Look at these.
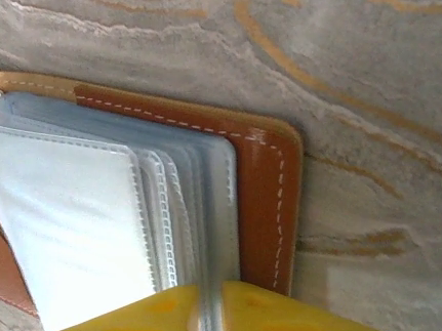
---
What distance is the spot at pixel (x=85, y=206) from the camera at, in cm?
9.5 centimetres.

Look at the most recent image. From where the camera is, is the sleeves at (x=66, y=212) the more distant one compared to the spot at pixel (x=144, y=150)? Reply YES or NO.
YES.

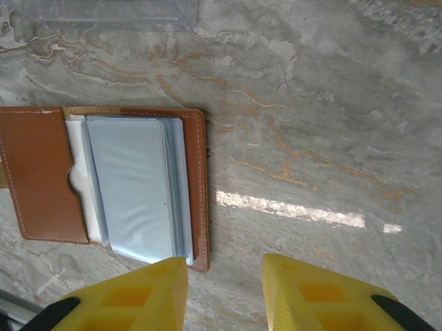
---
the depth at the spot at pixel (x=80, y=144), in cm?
17.7 centimetres.

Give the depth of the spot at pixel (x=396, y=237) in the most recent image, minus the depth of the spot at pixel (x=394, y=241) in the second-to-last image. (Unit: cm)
5.7 centimetres.

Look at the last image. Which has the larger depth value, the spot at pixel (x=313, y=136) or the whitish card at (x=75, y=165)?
The whitish card at (x=75, y=165).

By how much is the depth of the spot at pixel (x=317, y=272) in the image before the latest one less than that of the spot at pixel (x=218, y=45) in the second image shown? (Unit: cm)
4.7 centimetres.

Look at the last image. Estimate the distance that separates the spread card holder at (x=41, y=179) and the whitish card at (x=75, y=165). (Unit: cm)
3.2 centimetres.

